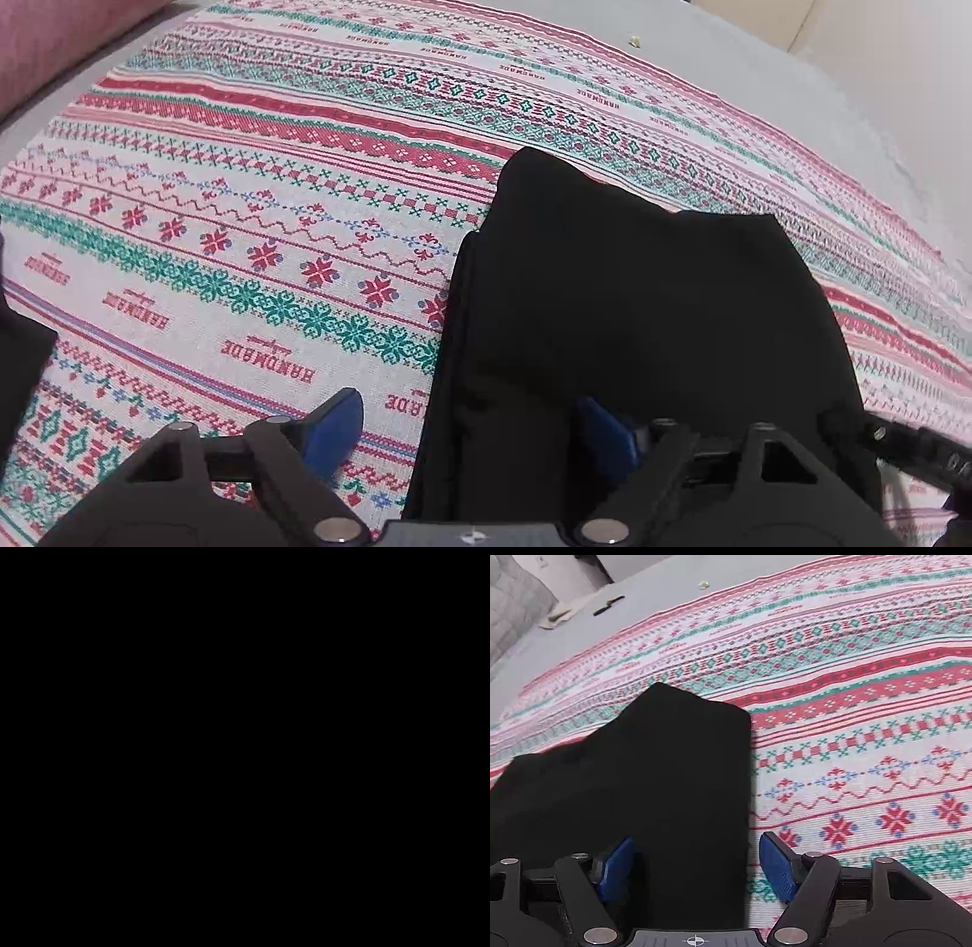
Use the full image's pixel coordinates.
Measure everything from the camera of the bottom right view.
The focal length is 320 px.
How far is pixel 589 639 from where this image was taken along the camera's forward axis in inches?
25.42

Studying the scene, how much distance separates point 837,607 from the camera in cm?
28.3

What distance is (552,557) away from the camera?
1.62 m

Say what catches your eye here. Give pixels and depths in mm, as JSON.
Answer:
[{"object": "pants", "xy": [653, 774], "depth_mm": 195}, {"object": "pale rag", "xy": [560, 614], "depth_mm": 1306}]

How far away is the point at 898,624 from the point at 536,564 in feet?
6.98

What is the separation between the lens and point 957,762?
131mm

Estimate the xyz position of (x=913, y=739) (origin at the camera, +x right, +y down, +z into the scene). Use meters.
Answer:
(0.098, -0.007, 0.152)

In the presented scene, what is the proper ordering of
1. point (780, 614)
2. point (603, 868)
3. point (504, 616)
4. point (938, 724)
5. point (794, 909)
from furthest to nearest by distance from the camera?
point (504, 616)
point (780, 614)
point (938, 724)
point (603, 868)
point (794, 909)

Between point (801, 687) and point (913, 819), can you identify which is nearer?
point (913, 819)

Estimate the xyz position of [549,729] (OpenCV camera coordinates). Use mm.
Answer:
(-241, -30, 380)

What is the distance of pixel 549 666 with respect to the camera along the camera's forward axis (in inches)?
26.47

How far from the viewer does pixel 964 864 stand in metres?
0.10

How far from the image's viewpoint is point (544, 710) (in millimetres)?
450

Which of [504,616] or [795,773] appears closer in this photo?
[795,773]

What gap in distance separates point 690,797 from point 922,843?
0.12 m

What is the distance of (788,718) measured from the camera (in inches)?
7.98

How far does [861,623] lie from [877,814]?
0.18 meters

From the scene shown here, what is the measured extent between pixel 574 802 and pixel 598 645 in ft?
1.55
